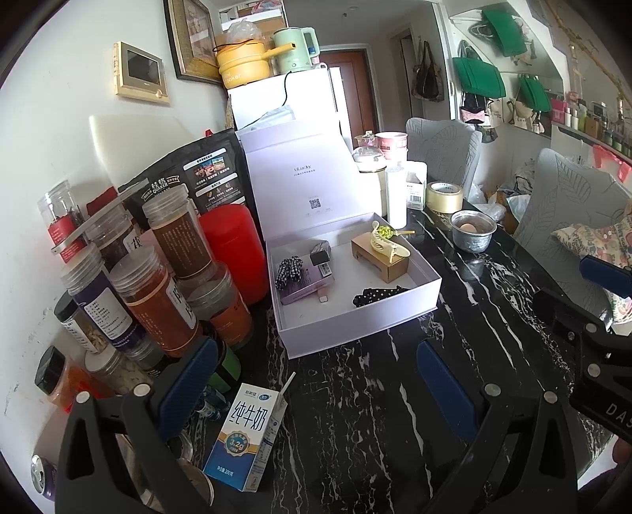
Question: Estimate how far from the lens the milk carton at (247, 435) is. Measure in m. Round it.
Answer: I'd estimate 0.19 meters.

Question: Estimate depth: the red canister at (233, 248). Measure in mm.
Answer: That's 330 millimeters.

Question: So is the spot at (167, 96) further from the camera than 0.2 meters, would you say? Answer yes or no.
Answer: yes

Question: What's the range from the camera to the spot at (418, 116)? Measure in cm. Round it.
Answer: Its depth is about 228 centimeters.

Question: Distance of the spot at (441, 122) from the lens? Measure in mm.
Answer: Its depth is about 705 millimeters.

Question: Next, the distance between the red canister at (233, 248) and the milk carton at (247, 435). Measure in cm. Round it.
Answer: roughly 24 centimeters

